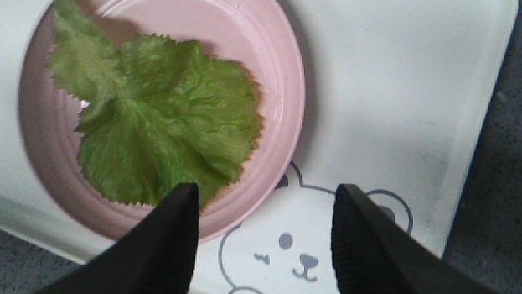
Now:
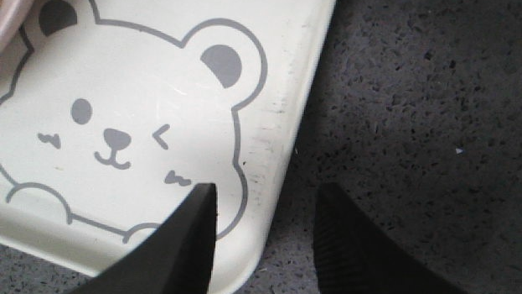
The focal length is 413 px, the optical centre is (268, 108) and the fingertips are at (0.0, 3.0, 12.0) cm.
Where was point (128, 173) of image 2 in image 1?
[315, 284]
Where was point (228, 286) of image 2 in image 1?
out of view
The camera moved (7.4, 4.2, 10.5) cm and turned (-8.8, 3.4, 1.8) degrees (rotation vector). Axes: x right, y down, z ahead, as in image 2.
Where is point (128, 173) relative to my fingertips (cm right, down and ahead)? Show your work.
In image 1: (315, 284)
Lens distortion: small
With the camera's turn undone = (315, 284) rotated by (8.8, -3.4, -1.8) degrees = (293, 211)
Shift in x = 293 − 128 = 165 px
Pixels from centre = 293 − 268 = 25 px
Depth = (focal length × move right − pixels from centre × move ahead) / shift = (413 × 7.4 − 25 × 10.5) / 165 = (3056.2 − 262.5) / 165 = 2793.7 / 165 = 16.9 cm
Right of the camera = (x − centre x) × depth / focal length = (128 − 268) × 16.9 / 413 = -5.7 cm
Down from the camera = (y − centre y) × depth / focal length = (173 − 108) × 16.9 / 413 = 2.7 cm
Offset = (right, down, depth) − fingertips = (-5.7, 2.7, 16.9) − (0.0, 3.0, 12.0) = (-5.7, -0.3, 4.9) cm
Between the fingers? no
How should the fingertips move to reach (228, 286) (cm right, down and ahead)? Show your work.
In image 1: out of view, so can't triangulate
Depth ≈ 15.8 cm
Right of the camera = (x − centre x) × depth / focal length = (228 − 268) × 15.8 / 413 = -1.5 cm
Down from the camera = (y − centre y) × depth / focal length = (286 − 108) × 15.8 / 413 = 6.8 cm
Offset = (right, down, depth) − fingertips = (-1.5, 6.8, 15.8) − (0.0, 3.0, 12.0) = (-1.5, 3.8, 3.8) cm
Between the fingers? no
